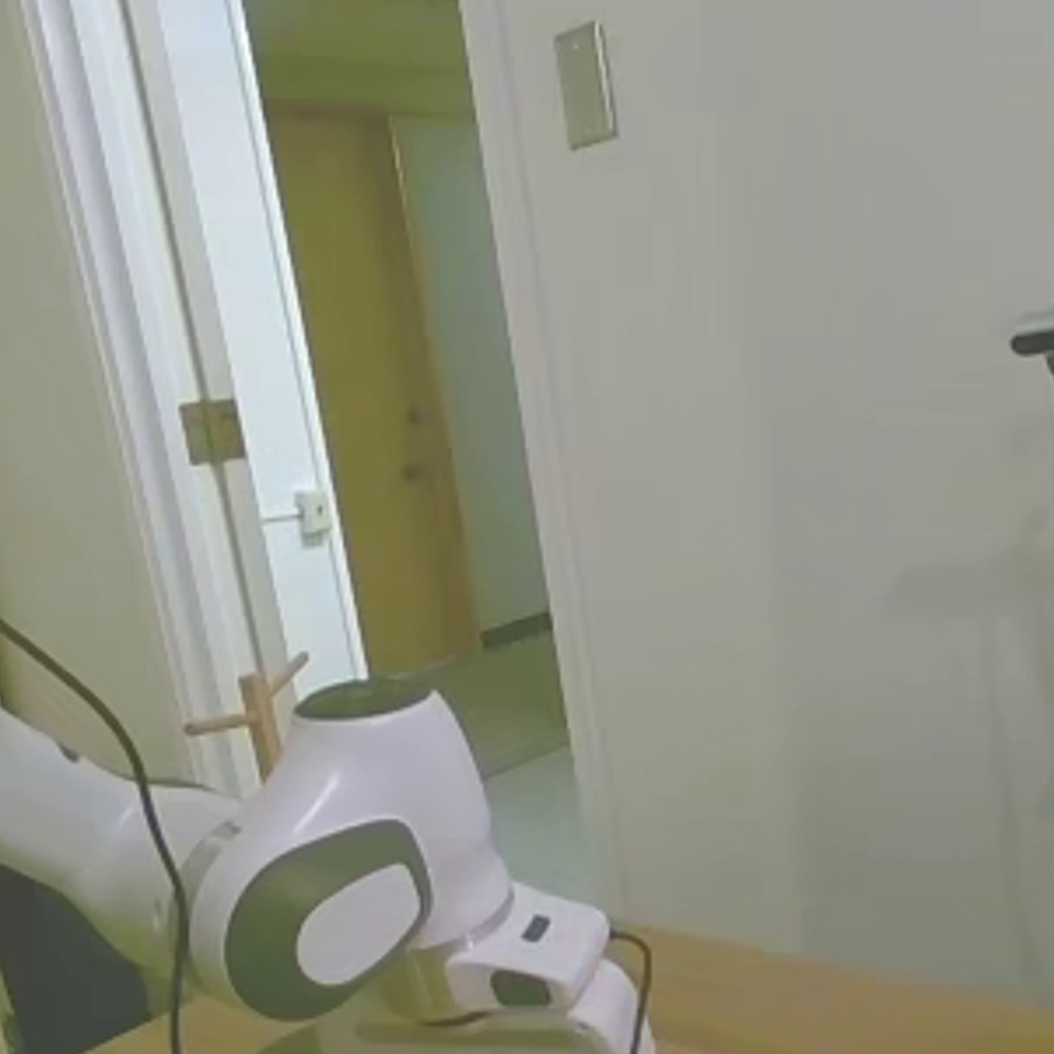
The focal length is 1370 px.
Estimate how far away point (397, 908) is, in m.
0.652
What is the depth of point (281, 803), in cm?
64.6
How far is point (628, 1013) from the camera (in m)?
0.737
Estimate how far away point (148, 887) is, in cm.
65.7
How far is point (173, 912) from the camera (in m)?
0.640
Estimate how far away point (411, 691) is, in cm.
68.7
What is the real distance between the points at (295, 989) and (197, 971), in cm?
5.1
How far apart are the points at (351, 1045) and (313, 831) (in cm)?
20.8
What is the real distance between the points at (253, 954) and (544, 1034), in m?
0.190
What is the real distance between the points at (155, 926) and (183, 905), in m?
0.029
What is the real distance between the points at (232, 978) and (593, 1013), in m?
0.190
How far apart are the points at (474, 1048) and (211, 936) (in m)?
0.195
